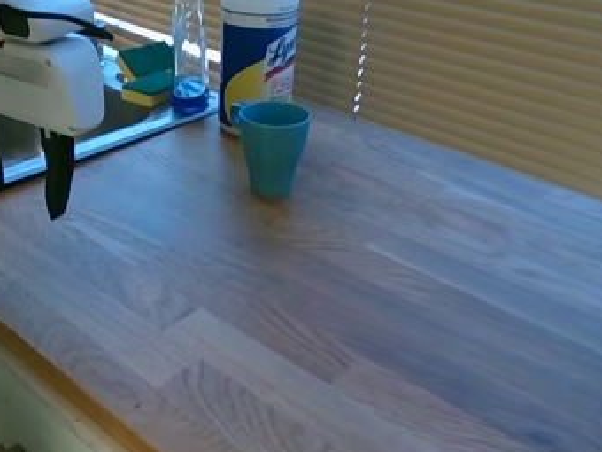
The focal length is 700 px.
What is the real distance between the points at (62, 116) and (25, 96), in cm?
4.4
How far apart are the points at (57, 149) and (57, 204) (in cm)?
6.0
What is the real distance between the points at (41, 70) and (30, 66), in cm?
1.2
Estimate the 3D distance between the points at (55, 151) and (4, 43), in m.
0.10
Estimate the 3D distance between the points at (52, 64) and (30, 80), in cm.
4.2
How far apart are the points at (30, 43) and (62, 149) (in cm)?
10.4
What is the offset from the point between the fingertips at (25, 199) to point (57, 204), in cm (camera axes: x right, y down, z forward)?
3.8, 0.7, -3.3
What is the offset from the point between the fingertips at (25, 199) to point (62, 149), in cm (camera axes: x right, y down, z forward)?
4.9, -4.0, -6.4
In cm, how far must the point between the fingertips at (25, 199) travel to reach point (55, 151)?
9.2
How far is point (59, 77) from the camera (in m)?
0.54
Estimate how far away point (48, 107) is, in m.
0.57
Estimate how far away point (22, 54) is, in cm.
55.3
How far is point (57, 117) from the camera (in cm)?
57.4
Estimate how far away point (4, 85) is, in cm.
59.7
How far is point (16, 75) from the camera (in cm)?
58.3
